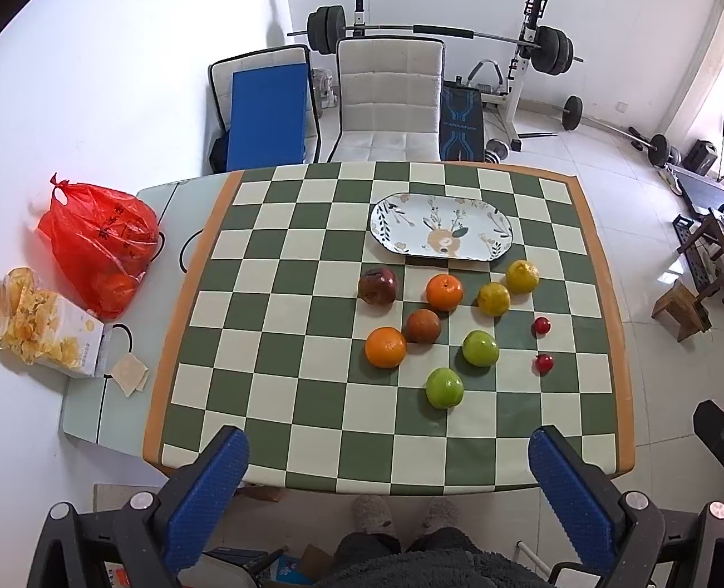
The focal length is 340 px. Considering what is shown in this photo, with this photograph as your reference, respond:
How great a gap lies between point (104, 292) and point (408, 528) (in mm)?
1099

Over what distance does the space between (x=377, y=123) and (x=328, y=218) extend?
0.825 m

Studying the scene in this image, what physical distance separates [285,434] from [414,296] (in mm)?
316

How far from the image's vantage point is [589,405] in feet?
1.534

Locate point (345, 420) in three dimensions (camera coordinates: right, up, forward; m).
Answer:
(-0.026, -0.193, 0.496)

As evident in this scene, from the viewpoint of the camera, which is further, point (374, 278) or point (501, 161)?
point (501, 161)

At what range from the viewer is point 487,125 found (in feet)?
6.706

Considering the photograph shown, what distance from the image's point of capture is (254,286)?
24.60 inches

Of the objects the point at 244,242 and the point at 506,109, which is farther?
the point at 506,109

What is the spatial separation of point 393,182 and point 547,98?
7.435 feet

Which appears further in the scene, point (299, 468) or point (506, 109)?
point (506, 109)

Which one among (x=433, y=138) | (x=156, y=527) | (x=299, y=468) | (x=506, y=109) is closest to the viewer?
(x=156, y=527)

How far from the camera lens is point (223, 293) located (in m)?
0.623

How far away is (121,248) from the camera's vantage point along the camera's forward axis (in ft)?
1.914

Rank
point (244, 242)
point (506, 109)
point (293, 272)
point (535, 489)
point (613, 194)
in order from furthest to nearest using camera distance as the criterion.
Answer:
point (506, 109), point (613, 194), point (535, 489), point (244, 242), point (293, 272)

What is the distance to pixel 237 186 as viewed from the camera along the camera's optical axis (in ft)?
2.526

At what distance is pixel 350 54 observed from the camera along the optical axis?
104.9cm

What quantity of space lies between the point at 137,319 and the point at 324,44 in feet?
5.609

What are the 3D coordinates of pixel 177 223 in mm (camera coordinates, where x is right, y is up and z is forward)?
(-447, 178, 733)

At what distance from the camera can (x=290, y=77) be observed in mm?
1062

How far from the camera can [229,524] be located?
978 millimetres

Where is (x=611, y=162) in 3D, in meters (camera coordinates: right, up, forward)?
(1.778, 1.020, 1.865)

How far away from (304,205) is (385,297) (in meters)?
0.305
